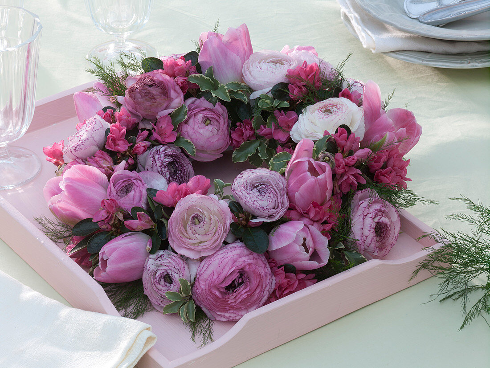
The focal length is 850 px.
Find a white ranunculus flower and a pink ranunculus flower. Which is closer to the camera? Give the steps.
White ranunculus flower: at (328, 119), depth ~ 73.6 cm
Pink ranunculus flower: at (232, 283), depth ~ 66.6 cm
Compare the depths: 66.6 < 73.6
Answer: pink ranunculus flower
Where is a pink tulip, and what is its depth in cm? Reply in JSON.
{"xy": [388, 122], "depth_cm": 74.1}
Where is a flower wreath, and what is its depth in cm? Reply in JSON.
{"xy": [267, 203], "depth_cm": 67.6}
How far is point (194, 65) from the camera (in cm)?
80.0
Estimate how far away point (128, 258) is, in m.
0.673
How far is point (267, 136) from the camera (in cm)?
78.4
